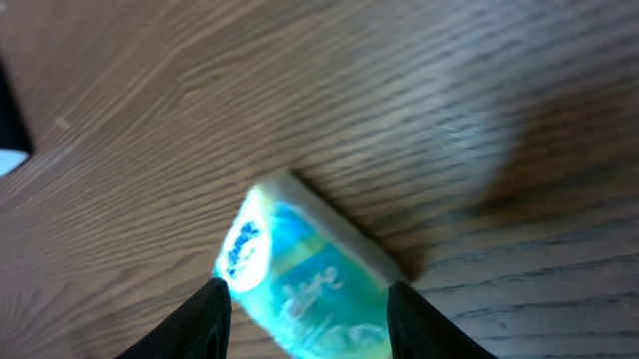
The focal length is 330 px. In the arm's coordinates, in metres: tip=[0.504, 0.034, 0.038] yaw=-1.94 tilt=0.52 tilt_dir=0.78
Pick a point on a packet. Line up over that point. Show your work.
Packet: pixel (299, 274)
Where the gripper would land: (338, 272)
Gap right in the image ~ -0.013 m
Gap up in the image ~ -0.002 m
Image right, in the arm's axes = (cos(yaw), sin(yaw)) = (cos(-1.94), sin(-1.94)) = (-0.361, -0.933)
Image up, in the arm's axes = (-sin(yaw), cos(yaw)) = (0.933, -0.361)
Move = gap right * image right + gap up * image up = -0.013 * (-0.361, -0.933) + (-0.002) * (0.933, -0.361) = (0.003, 0.013) m
Target = tip + move = (0.504, 0.034) + (0.003, 0.013) = (0.507, 0.047) m
Distance to move = sqrt(0.003**2 + 0.013**2) = 0.013 m
Lined up already (within 0.02 m)? 0.013 < 0.02, so yes
